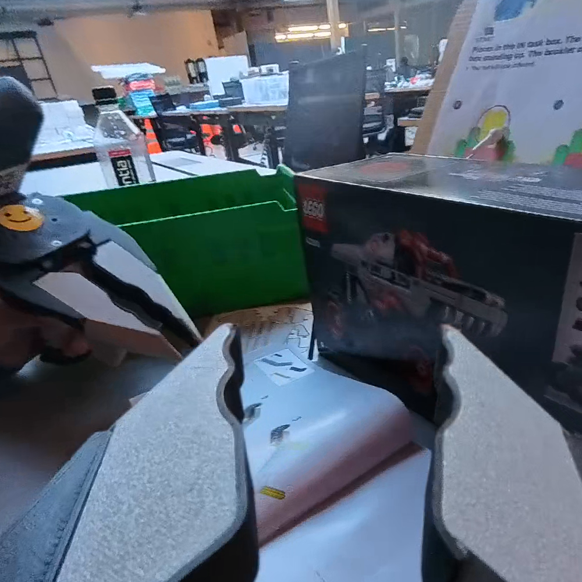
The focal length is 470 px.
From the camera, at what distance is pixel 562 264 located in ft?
0.598

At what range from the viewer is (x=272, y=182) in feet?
2.108

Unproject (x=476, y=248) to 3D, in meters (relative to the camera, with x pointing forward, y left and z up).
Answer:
(0.217, -0.088, 0.018)

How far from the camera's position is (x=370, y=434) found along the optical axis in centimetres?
24.9

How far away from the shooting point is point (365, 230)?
28.5 centimetres

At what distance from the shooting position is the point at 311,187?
32.1 centimetres

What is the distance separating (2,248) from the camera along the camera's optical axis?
0.320m

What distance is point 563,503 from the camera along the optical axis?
6.7 cm

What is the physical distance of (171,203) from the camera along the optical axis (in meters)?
0.635

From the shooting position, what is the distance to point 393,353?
0.297 metres
